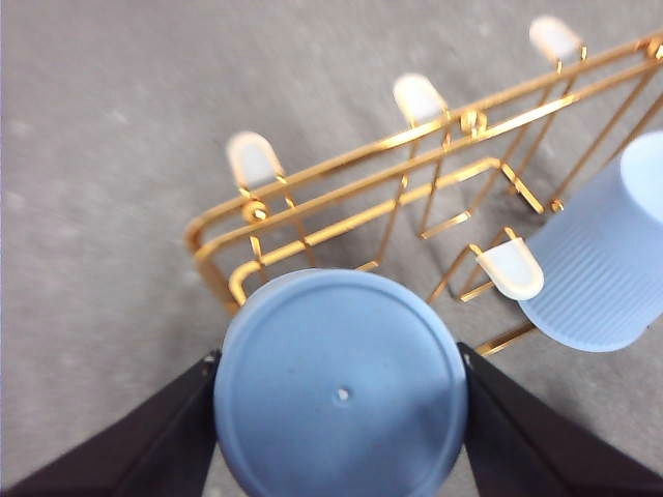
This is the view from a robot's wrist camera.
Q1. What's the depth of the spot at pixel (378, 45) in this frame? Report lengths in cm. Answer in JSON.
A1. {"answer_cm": 42.5}

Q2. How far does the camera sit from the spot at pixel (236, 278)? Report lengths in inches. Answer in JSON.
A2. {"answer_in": 13.3}

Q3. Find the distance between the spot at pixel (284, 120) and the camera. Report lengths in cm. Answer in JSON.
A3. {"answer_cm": 39.2}

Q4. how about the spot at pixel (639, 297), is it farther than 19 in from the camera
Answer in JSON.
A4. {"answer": false}

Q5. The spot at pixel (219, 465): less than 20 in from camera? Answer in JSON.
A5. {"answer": true}

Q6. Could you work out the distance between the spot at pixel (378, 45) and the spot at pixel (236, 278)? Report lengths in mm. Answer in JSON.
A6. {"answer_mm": 248}

